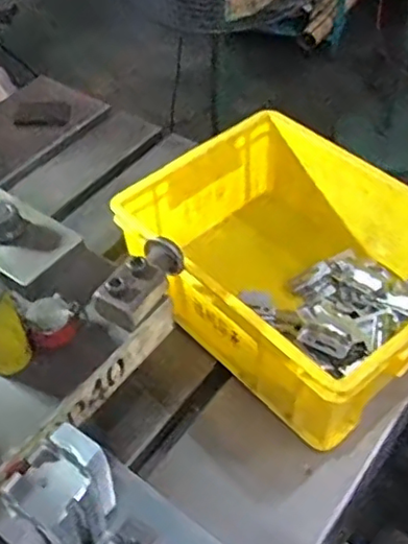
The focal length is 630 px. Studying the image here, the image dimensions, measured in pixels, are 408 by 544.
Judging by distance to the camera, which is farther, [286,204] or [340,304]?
[286,204]

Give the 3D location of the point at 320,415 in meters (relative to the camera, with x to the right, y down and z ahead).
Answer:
(0.115, 0.140, 0.626)

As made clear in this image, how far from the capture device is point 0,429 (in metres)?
0.522

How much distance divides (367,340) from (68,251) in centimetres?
32.8

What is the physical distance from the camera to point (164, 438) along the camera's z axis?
2.179 feet

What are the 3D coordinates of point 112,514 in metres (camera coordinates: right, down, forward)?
(-0.087, 0.229, 0.599)

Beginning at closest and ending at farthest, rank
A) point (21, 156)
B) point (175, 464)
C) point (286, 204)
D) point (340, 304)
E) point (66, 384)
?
point (66, 384), point (175, 464), point (340, 304), point (286, 204), point (21, 156)

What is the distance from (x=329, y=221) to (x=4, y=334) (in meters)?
0.490

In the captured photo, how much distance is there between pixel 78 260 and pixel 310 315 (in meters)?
0.258

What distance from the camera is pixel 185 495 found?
0.616 m

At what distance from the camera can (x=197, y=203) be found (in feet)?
2.643

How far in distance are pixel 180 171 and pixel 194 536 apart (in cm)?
40.1

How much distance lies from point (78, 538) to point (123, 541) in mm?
63

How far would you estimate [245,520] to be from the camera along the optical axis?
1.981 feet

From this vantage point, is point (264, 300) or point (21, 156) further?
point (21, 156)

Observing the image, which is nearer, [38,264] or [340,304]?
[38,264]

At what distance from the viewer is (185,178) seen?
763 millimetres

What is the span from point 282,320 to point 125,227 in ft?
0.676

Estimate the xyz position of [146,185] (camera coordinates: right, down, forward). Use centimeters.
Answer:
(-6.7, -10.0, 73.2)

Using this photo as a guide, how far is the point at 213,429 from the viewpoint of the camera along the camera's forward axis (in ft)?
2.173

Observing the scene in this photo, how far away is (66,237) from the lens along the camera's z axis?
0.644 m

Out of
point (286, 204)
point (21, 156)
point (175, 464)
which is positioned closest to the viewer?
point (175, 464)

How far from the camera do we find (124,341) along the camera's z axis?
0.585 m
